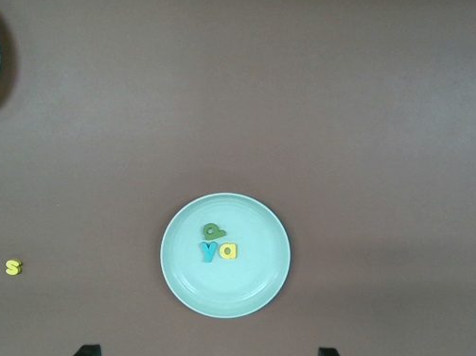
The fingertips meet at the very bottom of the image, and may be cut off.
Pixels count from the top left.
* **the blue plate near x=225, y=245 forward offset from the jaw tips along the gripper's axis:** 16.2 in.
